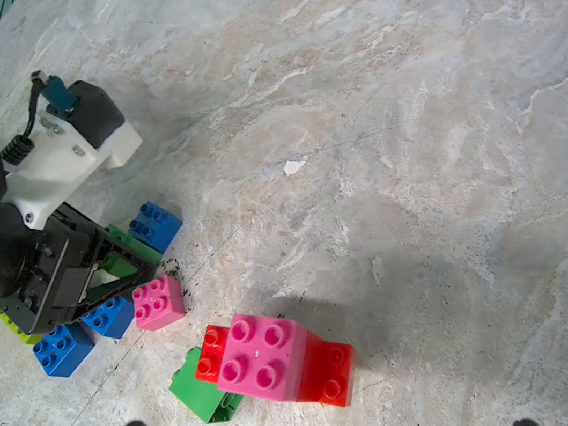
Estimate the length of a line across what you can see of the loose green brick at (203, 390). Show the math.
True size: about 5.1 cm
Opposite edges: (182, 366), (229, 420)
Apparent size = sqrt((229 - 182)^2 + (420 - 366)^2) = 72 px
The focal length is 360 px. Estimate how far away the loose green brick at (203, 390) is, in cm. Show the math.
Depth = focal length * true size / apparent size = 360 * 5.1 / 72 = 25.5 cm
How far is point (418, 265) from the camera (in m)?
0.28
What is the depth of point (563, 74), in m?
0.32
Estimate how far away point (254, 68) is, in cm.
40.2
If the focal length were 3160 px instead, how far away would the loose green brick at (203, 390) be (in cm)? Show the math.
Depth = focal length * true size / apparent size = 3160 * 5.1 / 72 = 223.8 cm
